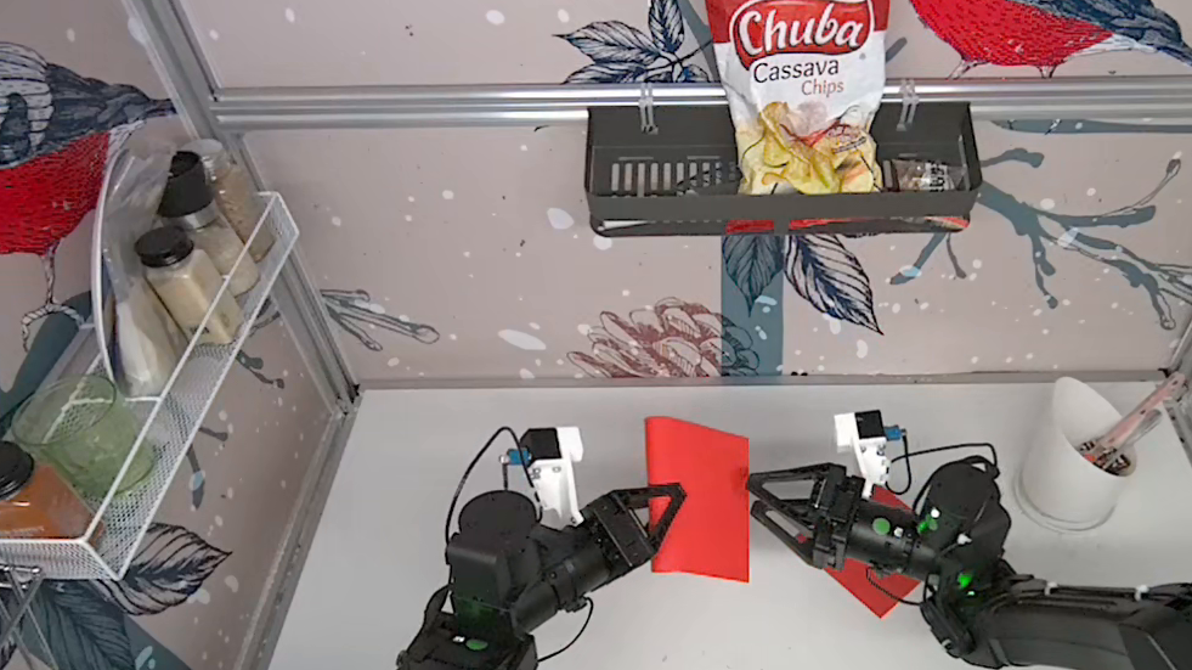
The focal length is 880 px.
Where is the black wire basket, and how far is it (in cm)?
(651, 170), 95.6 cm
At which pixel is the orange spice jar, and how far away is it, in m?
(12, 494), 0.604 m
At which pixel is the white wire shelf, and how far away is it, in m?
(106, 462), 0.671 m
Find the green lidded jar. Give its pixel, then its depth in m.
(85, 435), 0.719 m
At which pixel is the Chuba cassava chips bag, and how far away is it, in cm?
(800, 27), 80.9 cm
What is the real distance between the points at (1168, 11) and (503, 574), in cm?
86.9
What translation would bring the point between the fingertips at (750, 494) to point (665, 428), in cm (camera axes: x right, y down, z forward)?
-8.0, -6.2, -0.3
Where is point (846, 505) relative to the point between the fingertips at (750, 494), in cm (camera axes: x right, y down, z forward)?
8.2, 0.7, -6.3
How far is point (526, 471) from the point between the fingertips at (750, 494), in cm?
21.4
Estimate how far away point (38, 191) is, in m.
0.752
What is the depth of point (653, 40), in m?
0.940
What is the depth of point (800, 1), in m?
0.798
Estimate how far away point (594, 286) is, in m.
1.173
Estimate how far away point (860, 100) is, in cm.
86.7
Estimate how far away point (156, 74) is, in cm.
89.5
